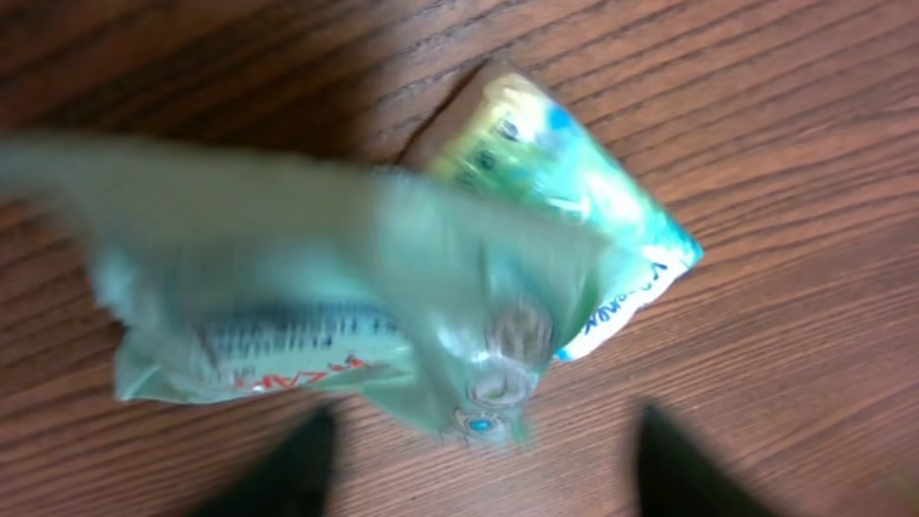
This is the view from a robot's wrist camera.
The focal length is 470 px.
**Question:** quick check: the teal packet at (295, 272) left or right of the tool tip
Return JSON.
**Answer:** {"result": "left"}

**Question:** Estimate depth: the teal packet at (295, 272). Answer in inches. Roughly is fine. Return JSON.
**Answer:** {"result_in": 4}

